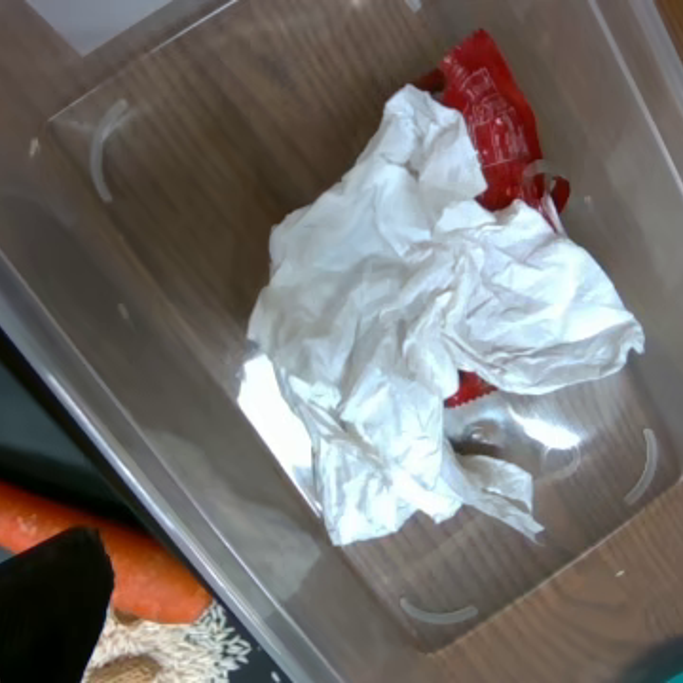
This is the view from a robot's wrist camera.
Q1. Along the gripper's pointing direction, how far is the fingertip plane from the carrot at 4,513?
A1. 10.6 cm along the approach axis.

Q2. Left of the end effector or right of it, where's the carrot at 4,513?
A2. The answer is left.

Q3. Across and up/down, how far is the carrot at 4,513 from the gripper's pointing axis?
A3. Go 14.9 cm to the left and 8.5 cm down.

